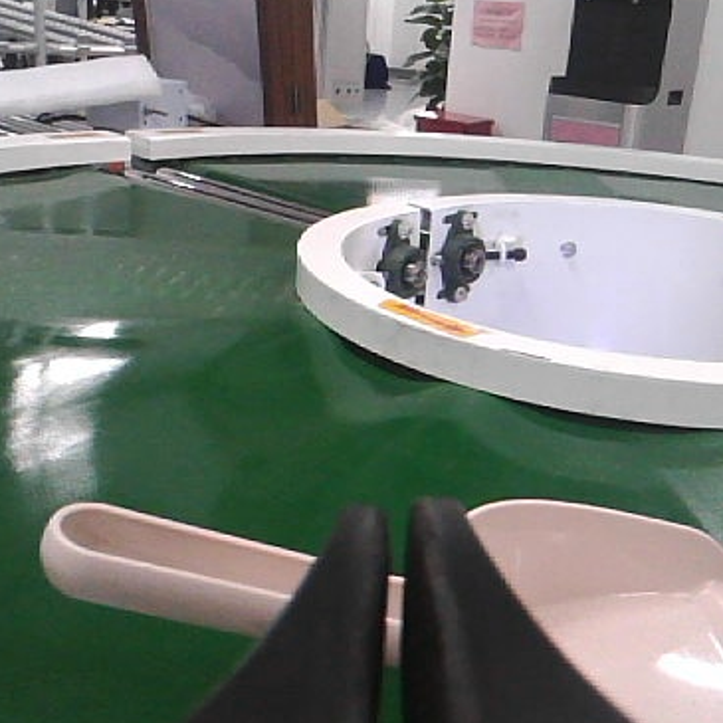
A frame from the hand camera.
How far to the left or right of where the gripper is pointing is the dustpan at (664, 666) in cm? Digits only. Positive means left. -11.1
Distance from the jaw tips to the dustpan at (664, 666) along the approach axis in cm? Digits only. 21.1
